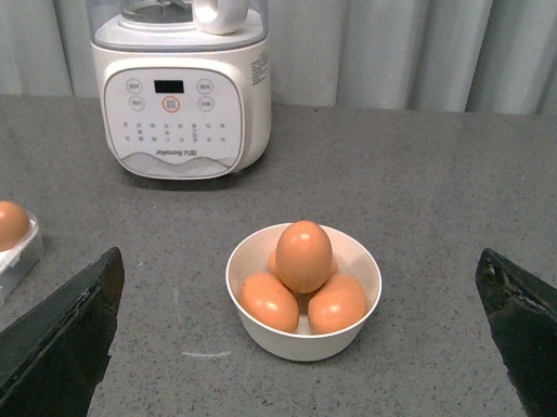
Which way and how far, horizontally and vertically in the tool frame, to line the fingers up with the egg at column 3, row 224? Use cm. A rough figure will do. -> 23 cm left and 17 cm down
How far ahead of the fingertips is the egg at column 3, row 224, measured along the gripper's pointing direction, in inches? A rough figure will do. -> approx. 9 in
